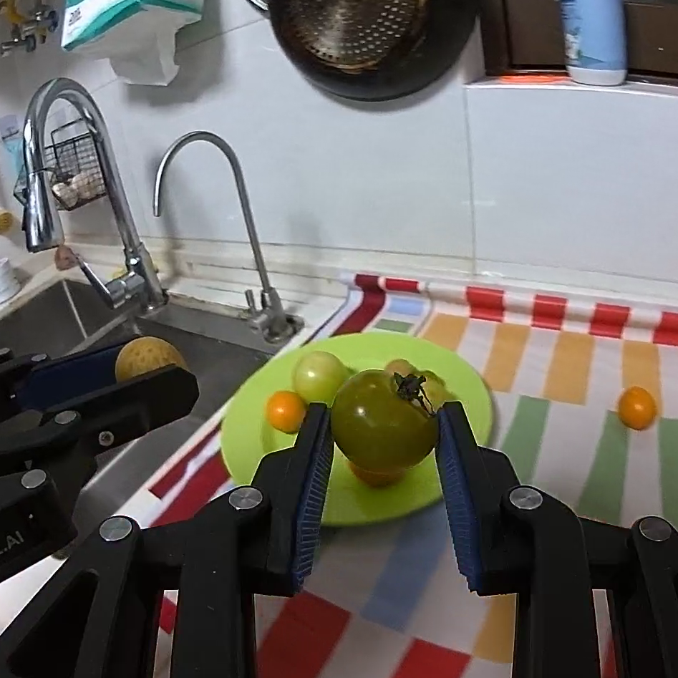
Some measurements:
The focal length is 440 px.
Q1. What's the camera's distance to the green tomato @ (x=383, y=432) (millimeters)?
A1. 107 millimeters

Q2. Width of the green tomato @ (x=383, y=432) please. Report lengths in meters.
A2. 0.028 meters

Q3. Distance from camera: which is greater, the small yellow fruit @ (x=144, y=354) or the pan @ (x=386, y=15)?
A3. the pan

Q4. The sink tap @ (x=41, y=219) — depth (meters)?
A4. 0.349 meters

